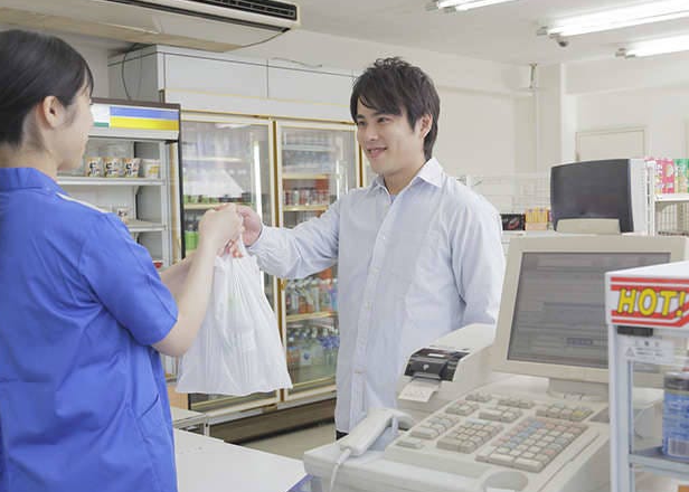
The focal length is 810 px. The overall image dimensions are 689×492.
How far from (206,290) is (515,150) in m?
8.25

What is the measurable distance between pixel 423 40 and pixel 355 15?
1.33 m

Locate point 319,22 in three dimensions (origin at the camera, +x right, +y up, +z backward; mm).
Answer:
(-207, 1834, -6660)

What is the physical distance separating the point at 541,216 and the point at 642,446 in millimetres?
4779

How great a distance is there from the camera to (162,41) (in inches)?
206

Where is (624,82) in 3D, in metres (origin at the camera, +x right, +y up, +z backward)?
(3.01, 1.76, -8.82)

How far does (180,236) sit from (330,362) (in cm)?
185

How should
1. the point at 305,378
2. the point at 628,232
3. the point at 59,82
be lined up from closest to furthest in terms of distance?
the point at 59,82, the point at 628,232, the point at 305,378

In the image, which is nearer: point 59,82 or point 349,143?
point 59,82

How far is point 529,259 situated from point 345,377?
888 millimetres

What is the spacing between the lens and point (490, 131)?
29.5 ft

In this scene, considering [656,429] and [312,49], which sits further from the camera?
[312,49]

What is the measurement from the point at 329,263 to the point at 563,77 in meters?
7.39

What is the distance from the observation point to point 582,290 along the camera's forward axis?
1.33 meters

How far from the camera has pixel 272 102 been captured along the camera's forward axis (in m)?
5.85

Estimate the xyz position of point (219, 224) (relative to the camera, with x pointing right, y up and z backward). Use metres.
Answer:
(-0.25, 0.04, -1.65)

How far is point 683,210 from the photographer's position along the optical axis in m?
6.44

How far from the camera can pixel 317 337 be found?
6.42 meters

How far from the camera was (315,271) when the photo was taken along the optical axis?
2459 millimetres

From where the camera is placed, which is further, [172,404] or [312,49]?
[312,49]

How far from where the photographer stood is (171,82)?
535 centimetres

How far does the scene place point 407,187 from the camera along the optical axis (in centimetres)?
216

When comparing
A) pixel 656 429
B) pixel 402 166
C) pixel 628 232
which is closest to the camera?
pixel 656 429
